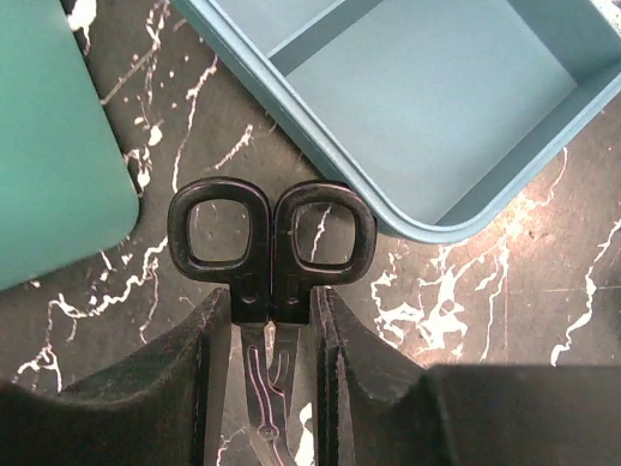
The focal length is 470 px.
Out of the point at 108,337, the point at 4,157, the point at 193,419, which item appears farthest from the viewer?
the point at 108,337

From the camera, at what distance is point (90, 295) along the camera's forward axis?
0.241m

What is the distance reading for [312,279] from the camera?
14.1 cm

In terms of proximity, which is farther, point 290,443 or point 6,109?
point 290,443

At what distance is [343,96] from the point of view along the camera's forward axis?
0.703 ft

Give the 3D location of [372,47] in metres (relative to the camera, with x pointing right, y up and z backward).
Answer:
(0.028, 0.083, -0.214)

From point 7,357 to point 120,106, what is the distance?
5.86 inches

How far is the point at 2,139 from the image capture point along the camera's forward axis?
0.456ft

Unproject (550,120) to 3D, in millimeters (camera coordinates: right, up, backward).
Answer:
(95, 44, -188)

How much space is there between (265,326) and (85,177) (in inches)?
3.72

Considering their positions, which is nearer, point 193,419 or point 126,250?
point 193,419

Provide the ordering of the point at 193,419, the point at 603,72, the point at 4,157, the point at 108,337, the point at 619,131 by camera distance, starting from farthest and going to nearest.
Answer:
the point at 108,337, the point at 619,131, the point at 603,72, the point at 4,157, the point at 193,419

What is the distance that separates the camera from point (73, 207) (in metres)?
0.167

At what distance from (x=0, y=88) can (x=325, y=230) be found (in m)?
0.142

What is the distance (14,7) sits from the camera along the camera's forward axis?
176 mm

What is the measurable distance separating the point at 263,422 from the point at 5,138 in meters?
0.122

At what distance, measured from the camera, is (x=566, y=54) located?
207 millimetres

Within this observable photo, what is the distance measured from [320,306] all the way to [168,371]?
50mm

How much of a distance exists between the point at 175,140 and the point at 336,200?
4.96 inches

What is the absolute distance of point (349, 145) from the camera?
215 mm

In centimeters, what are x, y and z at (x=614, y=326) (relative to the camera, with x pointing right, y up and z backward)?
(14.7, -4.5, -22.8)

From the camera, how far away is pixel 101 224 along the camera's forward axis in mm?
190
